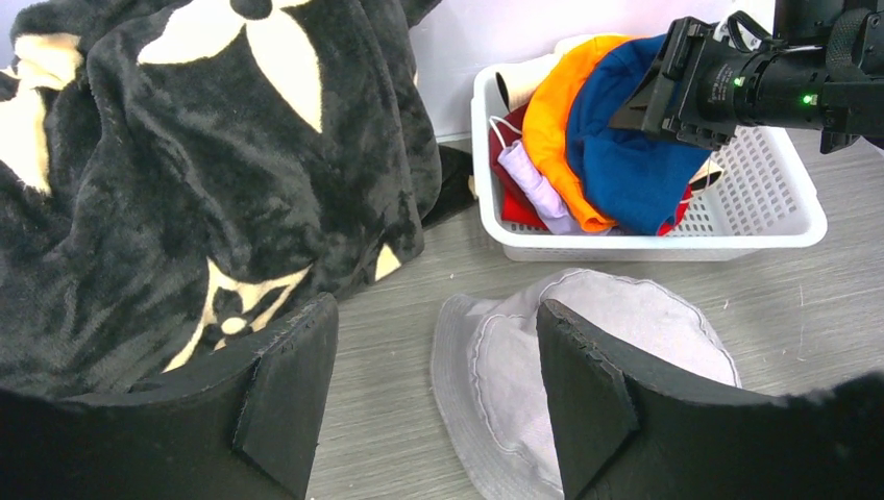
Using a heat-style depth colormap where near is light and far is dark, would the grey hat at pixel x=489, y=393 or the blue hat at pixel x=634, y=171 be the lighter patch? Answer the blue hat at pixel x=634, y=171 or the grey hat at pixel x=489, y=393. the grey hat
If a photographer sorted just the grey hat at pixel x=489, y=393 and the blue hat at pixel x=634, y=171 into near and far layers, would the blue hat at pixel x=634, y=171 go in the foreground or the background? the background
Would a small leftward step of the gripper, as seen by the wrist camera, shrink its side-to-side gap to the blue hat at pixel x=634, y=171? no
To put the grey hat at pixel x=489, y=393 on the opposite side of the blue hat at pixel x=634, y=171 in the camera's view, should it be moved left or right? right
